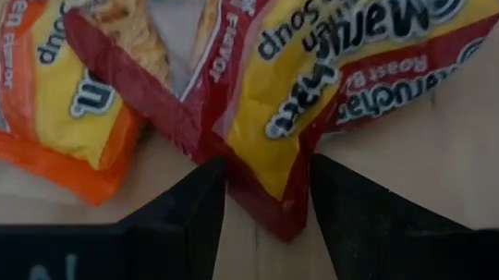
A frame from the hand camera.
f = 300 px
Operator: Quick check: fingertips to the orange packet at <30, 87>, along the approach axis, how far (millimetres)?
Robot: 19 mm
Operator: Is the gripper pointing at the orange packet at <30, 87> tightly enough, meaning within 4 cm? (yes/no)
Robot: no
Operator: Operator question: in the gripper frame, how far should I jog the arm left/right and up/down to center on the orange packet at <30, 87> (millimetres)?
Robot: left by 96 mm and up by 26 mm
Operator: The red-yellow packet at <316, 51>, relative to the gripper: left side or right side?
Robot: right
